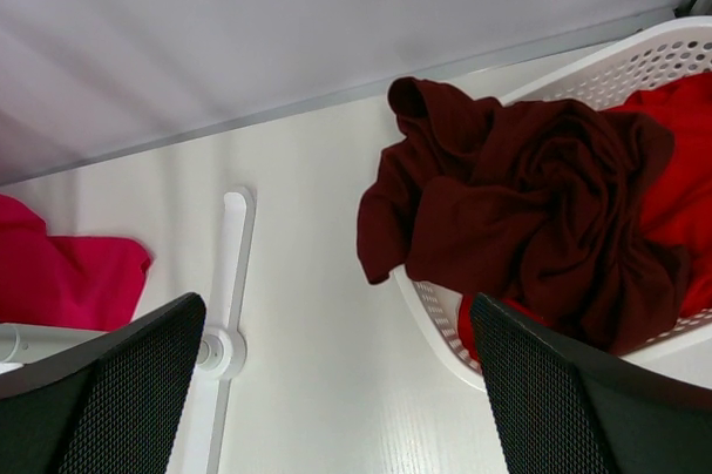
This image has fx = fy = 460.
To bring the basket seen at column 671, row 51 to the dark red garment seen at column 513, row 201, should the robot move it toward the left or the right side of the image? Left.
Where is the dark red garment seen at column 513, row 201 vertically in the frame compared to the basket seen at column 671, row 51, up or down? Down.
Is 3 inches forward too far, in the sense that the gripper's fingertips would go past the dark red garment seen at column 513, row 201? Nope.
